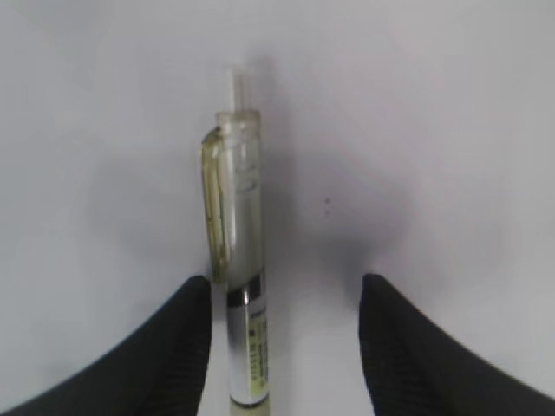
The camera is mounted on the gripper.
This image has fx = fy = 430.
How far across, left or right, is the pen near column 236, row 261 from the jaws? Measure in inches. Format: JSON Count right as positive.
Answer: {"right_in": -0.5}
